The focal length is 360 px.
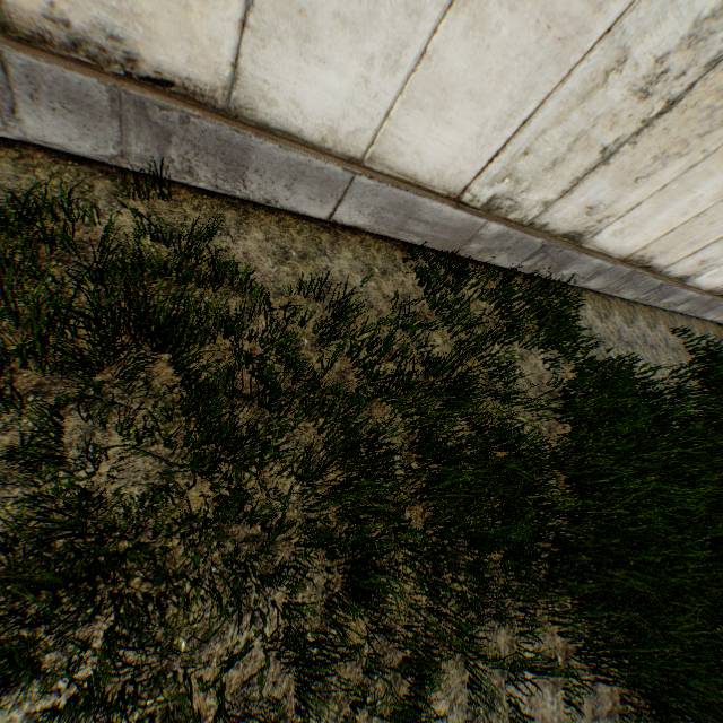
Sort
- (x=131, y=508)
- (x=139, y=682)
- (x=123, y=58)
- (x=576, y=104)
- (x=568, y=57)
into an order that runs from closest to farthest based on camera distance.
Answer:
(x=139, y=682) → (x=131, y=508) → (x=123, y=58) → (x=568, y=57) → (x=576, y=104)

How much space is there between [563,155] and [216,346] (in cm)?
385

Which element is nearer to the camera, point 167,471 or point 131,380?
point 167,471

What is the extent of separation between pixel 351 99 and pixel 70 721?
4.00m

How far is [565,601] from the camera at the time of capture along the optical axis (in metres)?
3.18

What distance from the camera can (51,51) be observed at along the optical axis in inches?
87.7

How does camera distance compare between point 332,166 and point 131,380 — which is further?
point 332,166

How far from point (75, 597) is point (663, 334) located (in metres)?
10.2

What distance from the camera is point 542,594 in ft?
10.9

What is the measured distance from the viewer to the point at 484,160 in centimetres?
357

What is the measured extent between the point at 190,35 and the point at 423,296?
307cm

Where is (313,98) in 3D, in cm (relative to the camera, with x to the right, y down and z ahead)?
(-37, -200, 275)

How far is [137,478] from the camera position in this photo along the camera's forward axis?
2.26 meters

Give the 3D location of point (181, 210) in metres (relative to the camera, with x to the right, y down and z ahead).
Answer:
(-1.61, -1.35, 3.23)

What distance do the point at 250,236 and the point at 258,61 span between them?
1.37 metres

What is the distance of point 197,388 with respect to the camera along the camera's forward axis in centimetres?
231

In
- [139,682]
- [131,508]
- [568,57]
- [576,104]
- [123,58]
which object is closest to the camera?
[139,682]

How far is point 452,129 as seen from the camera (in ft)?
10.5

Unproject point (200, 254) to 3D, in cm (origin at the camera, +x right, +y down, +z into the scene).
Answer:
(-133, -88, 298)

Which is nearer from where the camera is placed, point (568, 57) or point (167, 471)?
point (167, 471)

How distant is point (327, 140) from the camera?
3080mm

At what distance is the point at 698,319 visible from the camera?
9.71m

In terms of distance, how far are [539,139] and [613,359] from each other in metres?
4.05
